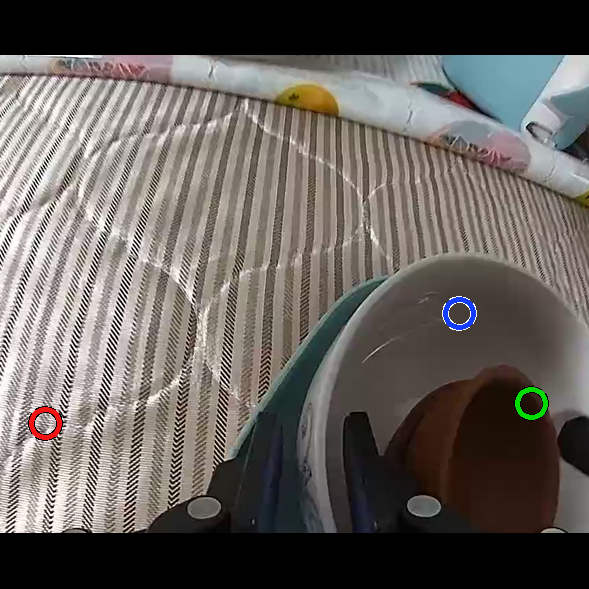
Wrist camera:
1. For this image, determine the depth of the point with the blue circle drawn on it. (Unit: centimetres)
About 13.2 cm
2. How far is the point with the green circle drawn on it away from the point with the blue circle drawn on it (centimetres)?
About 3.8 cm
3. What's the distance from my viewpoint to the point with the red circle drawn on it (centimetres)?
About 14.2 cm
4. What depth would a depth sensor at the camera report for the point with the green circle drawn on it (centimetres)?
About 11.7 cm
